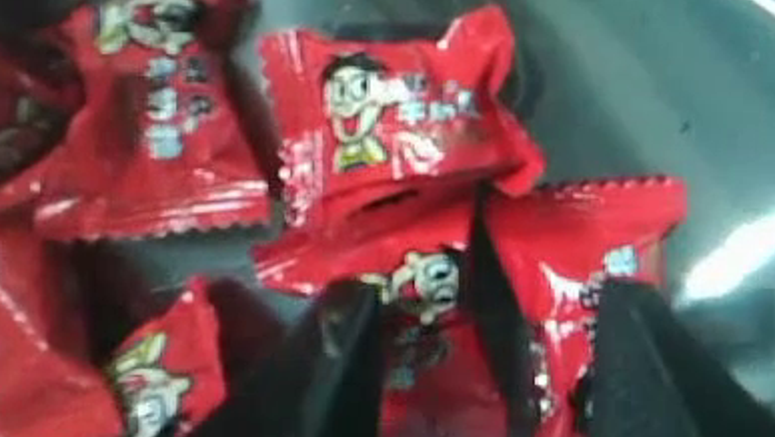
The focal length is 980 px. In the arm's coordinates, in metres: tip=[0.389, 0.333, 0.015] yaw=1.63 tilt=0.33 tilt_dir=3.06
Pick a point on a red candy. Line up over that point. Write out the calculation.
Red candy: pixel (379, 119)
Spot straight below the gripper: (488, 308)
Gap right in the picture ~ -0.014 m
Gap up in the picture ~ 0.027 m
Picture right, in the arm's axes = (cos(yaw), sin(yaw)) = (cos(1.63), sin(1.63)) = (-0.059, 0.998)
Picture up, in the arm's axes = (-sin(yaw), cos(yaw)) = (-0.998, -0.059)
Move = gap right * picture right + gap up * picture up = -0.014 * (-0.059, 0.998) + 0.027 * (-0.998, -0.059) = (-0.026, -0.016) m
Target = tip + move = (0.389, 0.333) + (-0.026, -0.016) = (0.363, 0.317) m
Distance to move = sqrt((-0.026)**2 + (-0.016)**2) = 0.031 m
Already lined up (within 0.02 m)? 0.031 >= 0.02, so no
